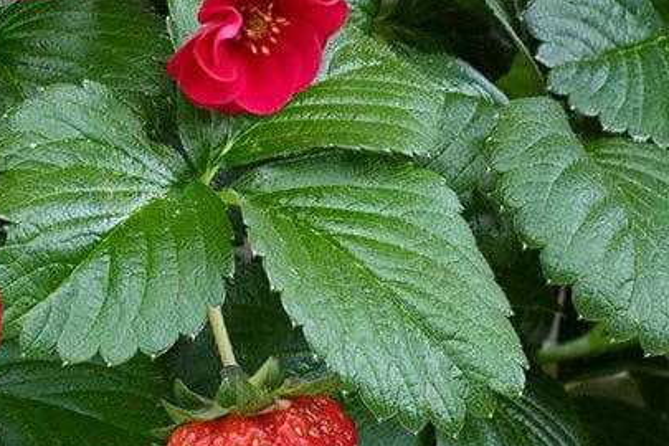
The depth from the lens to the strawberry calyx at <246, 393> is 0.39 metres.
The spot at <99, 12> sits 0.43 metres from the camera.
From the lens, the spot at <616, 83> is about 0.44 metres away.
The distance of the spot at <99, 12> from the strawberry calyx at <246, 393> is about 0.08 metres.
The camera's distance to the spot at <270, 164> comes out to 0.41 metres.
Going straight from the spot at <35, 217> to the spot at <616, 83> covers 0.12 metres.
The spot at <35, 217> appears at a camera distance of 0.39 metres.
